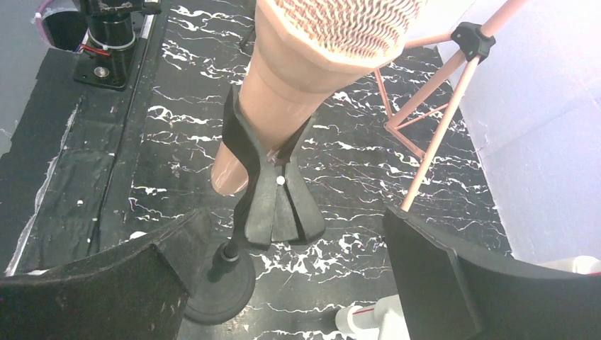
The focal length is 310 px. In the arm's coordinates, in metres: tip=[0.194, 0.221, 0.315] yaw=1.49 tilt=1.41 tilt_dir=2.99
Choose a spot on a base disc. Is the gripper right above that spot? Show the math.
Base disc: at (217, 302)
Spot straight below the gripper: (297, 212)
Error right in the picture ≈ 0.007 m (measured in the arm's xy plane; from this camera angle, the point appears left of the landing spot)
Error up in the picture ≈ -0.005 m
Picture right, in the arm's axes = (cos(yaw), sin(yaw)) = (cos(1.49), sin(1.49)) = (0.081, 0.997)
Picture up, in the arm's axes = (-sin(yaw), cos(yaw)) = (-0.997, 0.081)
Move = error right × picture right + error up × picture up = 0.007 × (0.081, 0.997) + (-0.005) × (-0.997, 0.081) = (0.006, 0.007) m
Target = tip + move = (0.194, 0.221) + (0.006, 0.007) = (0.200, 0.228) m
Length of the move = √(0.006² + 0.007²) = 0.009 m
Lined up (within 0.02 m)? 0.009 < 0.02, so yes
